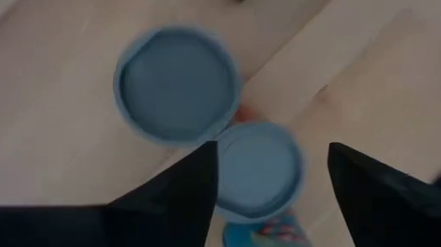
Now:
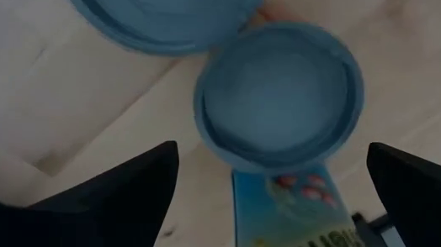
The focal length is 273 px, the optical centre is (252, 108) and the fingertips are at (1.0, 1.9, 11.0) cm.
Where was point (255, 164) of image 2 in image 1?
[243, 216]
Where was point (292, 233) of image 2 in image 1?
out of view
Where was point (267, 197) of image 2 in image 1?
[252, 243]
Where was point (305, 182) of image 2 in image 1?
[279, 231]
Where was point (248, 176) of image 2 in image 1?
[238, 227]
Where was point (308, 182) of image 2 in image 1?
[281, 230]
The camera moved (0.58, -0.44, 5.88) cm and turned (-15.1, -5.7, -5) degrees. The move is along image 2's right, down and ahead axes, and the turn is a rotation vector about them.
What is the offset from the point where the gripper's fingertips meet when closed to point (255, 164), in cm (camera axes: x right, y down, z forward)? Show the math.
Same point in image 1: (243, 216)
Lens distortion: small
Without the rotation = (243, 216) rotated by (15.1, 5.7, 5) degrees = (264, 139)
Disparity in y = 139 - 164 = -25 px
Pixels from centre = 139 - 108 = 31 px
Depth = (focal length * move down - pixels from centre * move ahead) / disparity = (273 * (-0.44) - 31 * 5.88) / (-25) = (-120.12 - 182.28) / (-25) = -302.4 / (-25) = 12.1 cm
Right of the camera = (x - centre x) * depth / focal length = (255 - 252) * 12.1 / 273 = 0.1 cm
Down from the camera = (y - centre y) * depth / focal length = (164 - 108) * 12.1 / 273 = 2.5 cm
Offset = (right, down, depth) - fingertips = (0.1, 2.5, 12.1) - (1.0, 1.9, 11.0) = (-0.9, 0.6, 1.1) cm
Is that point where the fingertips would close? maybe
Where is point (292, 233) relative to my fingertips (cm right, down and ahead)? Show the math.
Same point in image 1: out of view, so can't triangulate
Estimated depth ≈ 11.8 cm
Right of the camera = (x - centre x) * depth / focal length = (292 - 252) * 11.8 / 273 = 1.7 cm
Down from the camera = (y - centre y) * depth / focal length = (233 - 108) * 11.8 / 273 = 5.4 cm
Offset = (right, down, depth) - fingertips = (1.7, 5.4, 11.8) - (1.0, 1.9, 11.0) = (0.7, 3.5, 0.8) cm
Is that point where the fingertips would close? no
